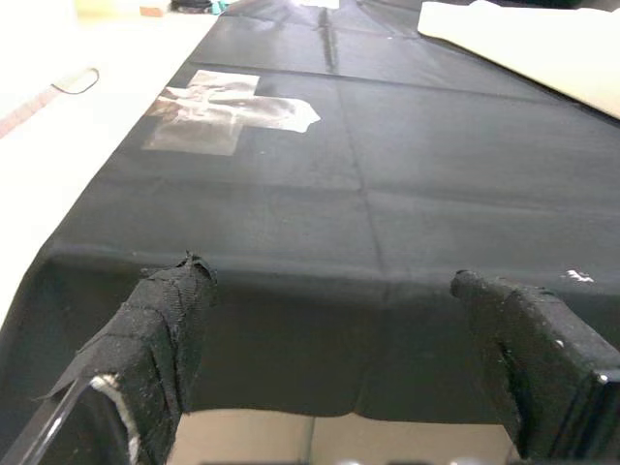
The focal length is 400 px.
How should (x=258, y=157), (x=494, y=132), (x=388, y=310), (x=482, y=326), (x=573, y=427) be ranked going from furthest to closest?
(x=494, y=132) > (x=258, y=157) > (x=388, y=310) > (x=482, y=326) > (x=573, y=427)

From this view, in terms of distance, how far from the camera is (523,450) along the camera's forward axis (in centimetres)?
7.4

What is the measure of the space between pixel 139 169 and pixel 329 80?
8.89 inches

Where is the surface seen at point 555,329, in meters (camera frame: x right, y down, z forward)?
(0.042, 0.017, 0.068)

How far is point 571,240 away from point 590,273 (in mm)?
27

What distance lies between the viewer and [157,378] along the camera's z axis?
0.068 m

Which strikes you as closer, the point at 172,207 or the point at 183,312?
the point at 183,312

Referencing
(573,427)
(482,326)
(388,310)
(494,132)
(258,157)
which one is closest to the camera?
(573,427)

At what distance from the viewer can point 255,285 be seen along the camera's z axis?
0.197m

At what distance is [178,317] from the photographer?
75 millimetres

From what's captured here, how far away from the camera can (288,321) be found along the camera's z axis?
0.204m

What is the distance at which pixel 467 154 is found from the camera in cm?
31.2

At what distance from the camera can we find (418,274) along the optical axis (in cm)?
20.8

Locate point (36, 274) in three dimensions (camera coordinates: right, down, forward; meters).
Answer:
(-0.141, 0.021, 0.195)

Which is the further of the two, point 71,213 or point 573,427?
point 71,213

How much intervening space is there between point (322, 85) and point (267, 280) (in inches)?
10.06

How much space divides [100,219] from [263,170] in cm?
10.4

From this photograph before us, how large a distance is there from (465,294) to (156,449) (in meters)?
0.077

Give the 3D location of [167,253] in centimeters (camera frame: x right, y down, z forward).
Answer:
(-7.5, 1.0, 19.7)

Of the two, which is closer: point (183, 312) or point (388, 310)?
point (183, 312)

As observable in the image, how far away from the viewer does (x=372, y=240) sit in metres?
0.222

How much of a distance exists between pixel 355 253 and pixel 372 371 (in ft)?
0.225

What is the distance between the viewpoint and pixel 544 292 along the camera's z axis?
0.262 feet
